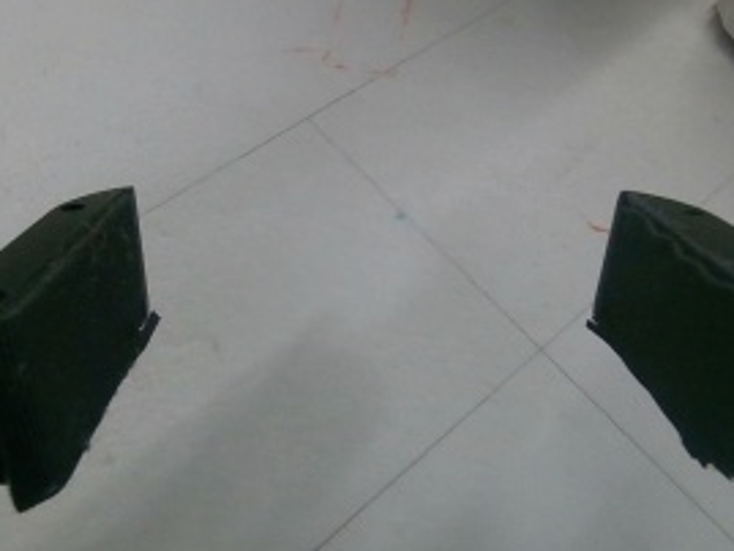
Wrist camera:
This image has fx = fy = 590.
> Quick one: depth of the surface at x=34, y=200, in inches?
Looks like 6.0 in.
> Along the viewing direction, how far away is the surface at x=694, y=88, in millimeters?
193 mm from the camera.
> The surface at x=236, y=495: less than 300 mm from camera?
yes
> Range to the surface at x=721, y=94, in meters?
It's 0.193 m away.
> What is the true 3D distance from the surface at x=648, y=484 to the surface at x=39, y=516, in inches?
Around 5.1 in.
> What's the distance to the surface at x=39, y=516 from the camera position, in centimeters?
11.7 cm.
